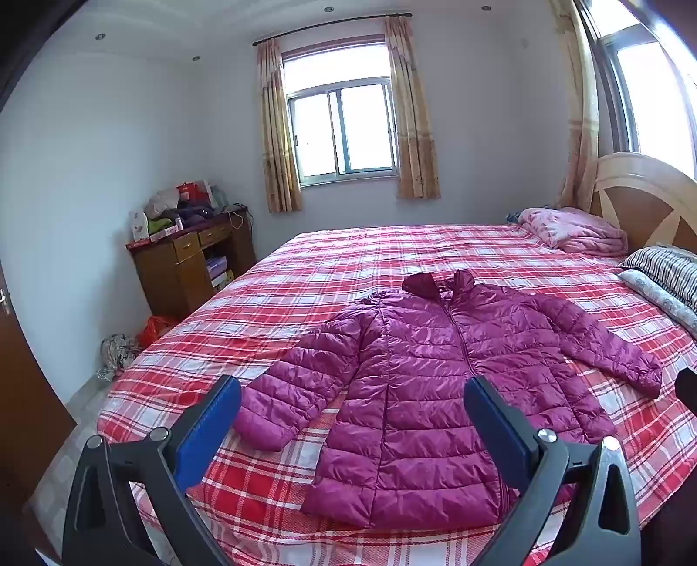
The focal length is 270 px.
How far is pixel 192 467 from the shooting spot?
0.214 feet

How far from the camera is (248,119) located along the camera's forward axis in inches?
82.96

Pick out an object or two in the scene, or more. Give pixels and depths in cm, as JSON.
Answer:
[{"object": "wooden desk", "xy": [192, 261], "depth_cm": 175.4}, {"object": "red plaid bed", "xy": [349, 261], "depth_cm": 104.2}, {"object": "magenta quilted puffer jacket", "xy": [436, 383], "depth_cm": 38.6}]

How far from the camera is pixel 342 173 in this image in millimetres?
2311

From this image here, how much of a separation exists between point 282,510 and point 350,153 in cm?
256.9

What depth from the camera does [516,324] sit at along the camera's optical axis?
0.478 metres

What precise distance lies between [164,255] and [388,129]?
2.141 meters

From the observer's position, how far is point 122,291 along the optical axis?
1.554 meters

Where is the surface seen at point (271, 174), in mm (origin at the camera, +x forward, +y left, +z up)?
(2229, 746, 1169)

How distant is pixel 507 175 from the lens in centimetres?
194.9

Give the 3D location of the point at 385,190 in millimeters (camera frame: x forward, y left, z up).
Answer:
(2249, -303, 983)

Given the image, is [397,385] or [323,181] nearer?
[397,385]

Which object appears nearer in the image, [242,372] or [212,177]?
[242,372]

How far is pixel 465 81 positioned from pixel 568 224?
177.3 centimetres

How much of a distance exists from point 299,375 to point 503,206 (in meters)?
2.408

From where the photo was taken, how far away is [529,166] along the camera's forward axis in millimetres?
1848

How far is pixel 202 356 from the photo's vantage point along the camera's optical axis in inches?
20.93

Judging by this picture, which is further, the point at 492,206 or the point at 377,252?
the point at 492,206
